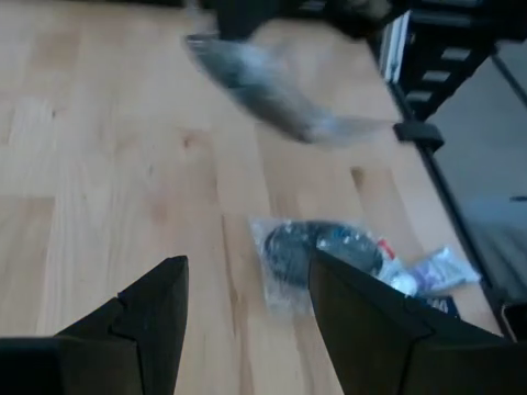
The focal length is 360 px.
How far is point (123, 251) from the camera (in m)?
0.283
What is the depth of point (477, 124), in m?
1.624
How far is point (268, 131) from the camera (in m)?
0.373
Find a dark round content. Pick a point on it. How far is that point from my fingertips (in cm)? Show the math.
Where the fingertips would meet: pixel (246, 263), depth: about 11.0 cm
Dark round content: pixel (294, 239), depth: about 29.3 cm
Ahead = object depth - fingertip depth = 29.3 - 11.0 = 18.3 cm
Right of the fingertips: about 5.7 cm
Down from the fingertips: about 1.3 cm
Distance = sqrt(ahead^2 + right^2 + down^2) = sqrt(18.3^2 + 5.7^2 + 1.3^2) = 19.2 cm
